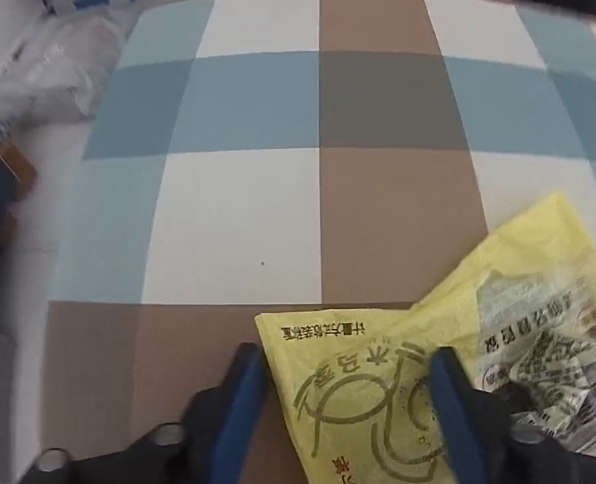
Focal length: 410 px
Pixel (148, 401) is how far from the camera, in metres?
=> approx. 0.122 metres
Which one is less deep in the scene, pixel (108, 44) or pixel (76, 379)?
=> pixel (76, 379)
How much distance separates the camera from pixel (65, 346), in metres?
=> approx. 0.132 metres
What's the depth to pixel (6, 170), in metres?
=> approx. 0.552 metres
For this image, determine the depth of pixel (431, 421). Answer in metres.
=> approx. 0.110 metres
